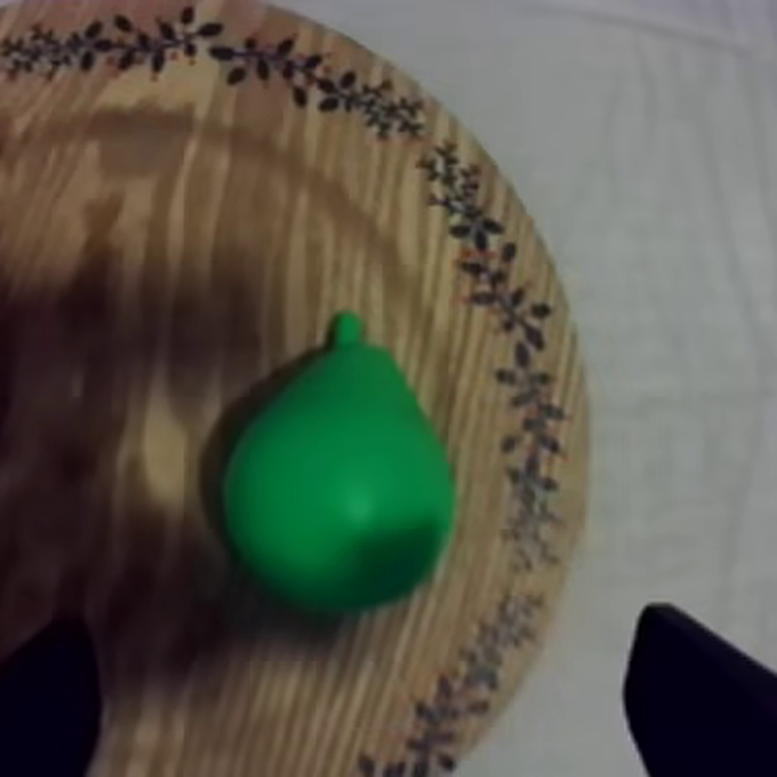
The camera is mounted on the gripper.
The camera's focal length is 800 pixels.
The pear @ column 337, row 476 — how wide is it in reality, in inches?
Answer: around 3 inches
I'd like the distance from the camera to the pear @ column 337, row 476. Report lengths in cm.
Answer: around 22 centimeters
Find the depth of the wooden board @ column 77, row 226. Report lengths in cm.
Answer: around 26 centimeters
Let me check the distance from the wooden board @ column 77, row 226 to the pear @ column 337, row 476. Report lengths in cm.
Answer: around 13 centimeters
